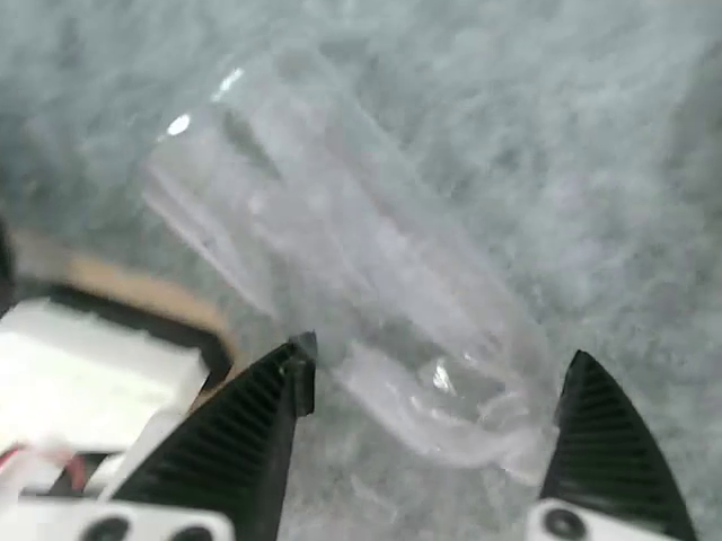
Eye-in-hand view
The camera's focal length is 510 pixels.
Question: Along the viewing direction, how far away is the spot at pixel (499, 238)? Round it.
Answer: 5in

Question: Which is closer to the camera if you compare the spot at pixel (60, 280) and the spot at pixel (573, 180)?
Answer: the spot at pixel (573, 180)

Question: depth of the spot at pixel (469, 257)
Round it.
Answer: 5in

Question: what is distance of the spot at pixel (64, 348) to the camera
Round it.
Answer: 5in

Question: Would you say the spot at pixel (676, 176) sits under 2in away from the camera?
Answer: no

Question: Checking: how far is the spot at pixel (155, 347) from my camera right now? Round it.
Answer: 6in

